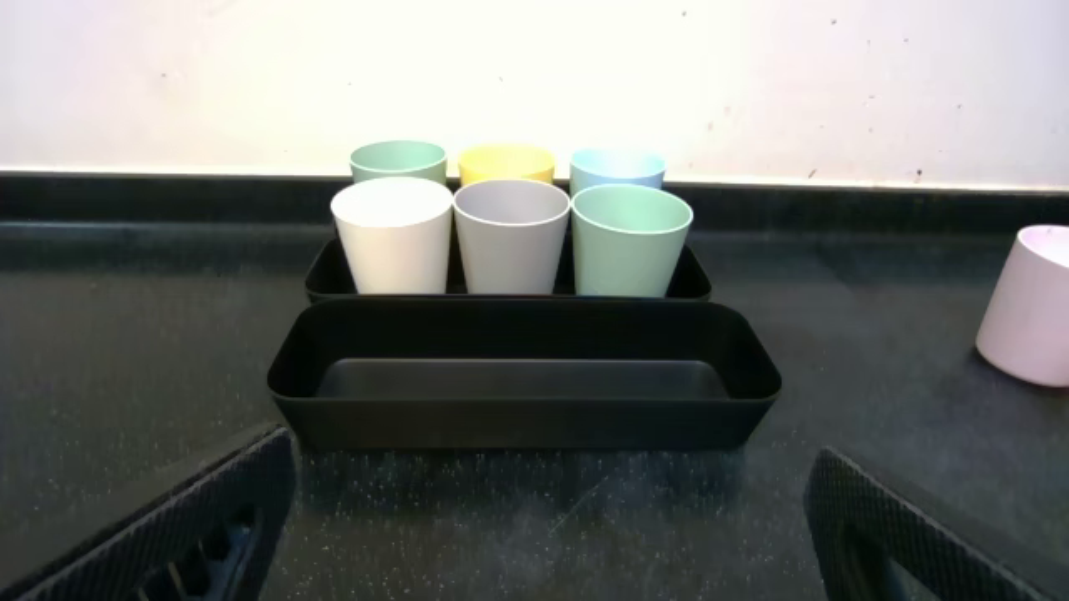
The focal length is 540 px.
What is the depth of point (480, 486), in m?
0.271
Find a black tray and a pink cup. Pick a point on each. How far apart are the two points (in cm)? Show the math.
Black tray: at (521, 376), depth ≈ 33.6 cm
Pink cup: at (1028, 304), depth ≈ 32.5 cm
Difference in the image plane ≈ 31.0 cm
Depth difference = 33.6 - 32.5 = 1.1 cm
Straight-line distance = sqrt(difference in the image plane^2 + depth difference^2) = sqrt(31.0^2 + 1.1^2) = 31.0 cm
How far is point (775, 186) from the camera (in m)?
0.480
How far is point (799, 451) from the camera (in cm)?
29.4
